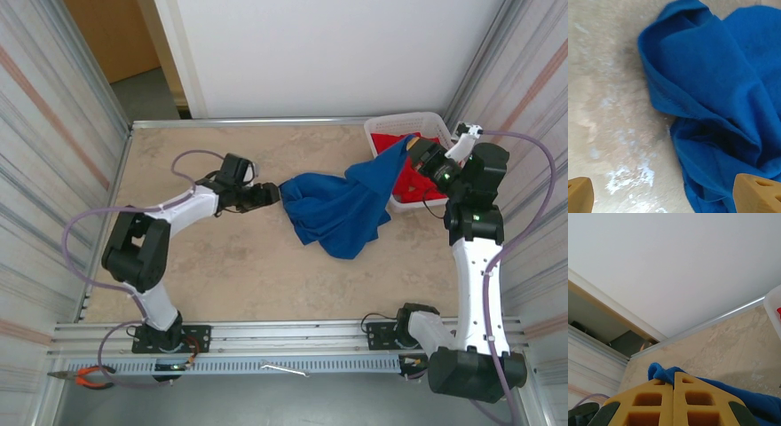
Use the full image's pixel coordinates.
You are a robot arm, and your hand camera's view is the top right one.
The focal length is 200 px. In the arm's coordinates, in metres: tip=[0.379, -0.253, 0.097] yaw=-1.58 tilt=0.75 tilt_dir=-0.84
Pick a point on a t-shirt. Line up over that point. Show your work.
T-shirt: at (728, 102)
Spot straight below the gripper: (606, 156)
Gap right in the image ≈ 0.056 m
Gap up in the image ≈ 0.041 m
Image right, in the arm's axes = (cos(yaw), sin(yaw)) = (cos(-1.58), sin(-1.58)) = (-0.009, -1.000)
Image up, in the arm's axes = (-sin(yaw), cos(yaw)) = (1.000, -0.009)
Move = gap right × image right + gap up × image up = 0.056 × (-0.009, -1.000) + 0.041 × (1.000, -0.009) = (0.040, -0.056) m
New position = tip + move = (0.379, -0.253) + (0.040, -0.056) = (0.419, -0.309) m
Length of the move = √(0.040² + (-0.056)²) = 0.069 m
Lined up before moving (within 0.02 m)? 0.069 ≥ 0.02, so no
